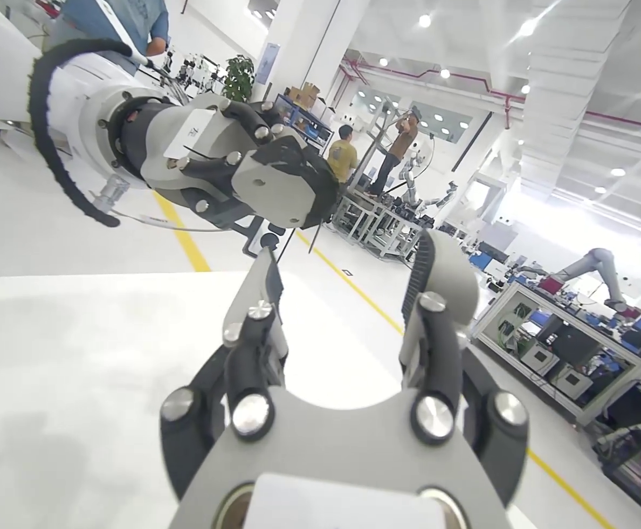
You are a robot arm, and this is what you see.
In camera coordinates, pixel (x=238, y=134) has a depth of 0.15 m.
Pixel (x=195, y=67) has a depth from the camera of 5.26 m.
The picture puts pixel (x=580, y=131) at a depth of 3.79 m.
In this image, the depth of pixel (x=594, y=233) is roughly 4.65 m.
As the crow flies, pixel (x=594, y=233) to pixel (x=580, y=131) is 2.32 m.
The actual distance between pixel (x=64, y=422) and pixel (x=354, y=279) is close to 2.71 m.
